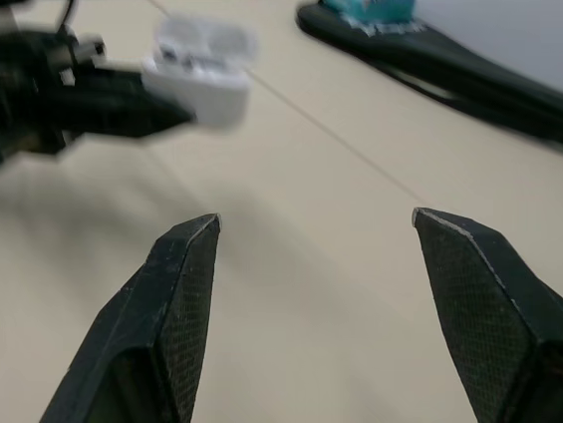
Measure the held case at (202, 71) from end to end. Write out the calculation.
Real span ≈ 5.0 cm
Edge pixels: (145, 59), (250, 82)
Span in the image = √((250 − 145)² + (82 − 59)²) = 107 px
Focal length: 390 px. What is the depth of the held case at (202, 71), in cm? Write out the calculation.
Depth = focal length × real span ÷ span in the image = 390 × 5.0 ÷ 107 = 18.2 cm
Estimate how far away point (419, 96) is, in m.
0.539
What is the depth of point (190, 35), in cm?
17.8
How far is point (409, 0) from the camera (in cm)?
67.4
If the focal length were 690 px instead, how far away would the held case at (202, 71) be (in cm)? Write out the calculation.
Depth = focal length × real span ÷ span in the image = 690 × 5.0 ÷ 107 = 32.2 cm
